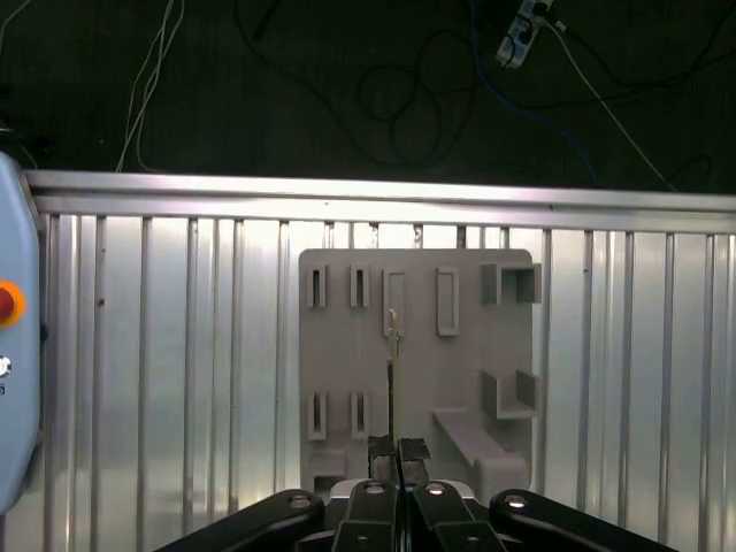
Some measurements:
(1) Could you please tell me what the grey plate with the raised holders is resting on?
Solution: A ribbed, silvery metal surface
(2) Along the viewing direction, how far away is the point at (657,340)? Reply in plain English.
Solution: In this image, the depth of the point at (657,340) is roughly 0.423m.
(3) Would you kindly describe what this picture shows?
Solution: A black gripper holds a thin, upright item above a grey plate with raised holders, which lies on a ribbed metal table, with cables on the dark floor beyond and part of a blue device with a red button at the left.
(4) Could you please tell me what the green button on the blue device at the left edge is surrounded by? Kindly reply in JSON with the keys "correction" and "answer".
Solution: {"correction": "The button is red, not green.", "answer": "It is surrounded by an orange-yellow ring."}
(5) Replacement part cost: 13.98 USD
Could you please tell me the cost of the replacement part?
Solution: The replacement part costs 13.98 USD.
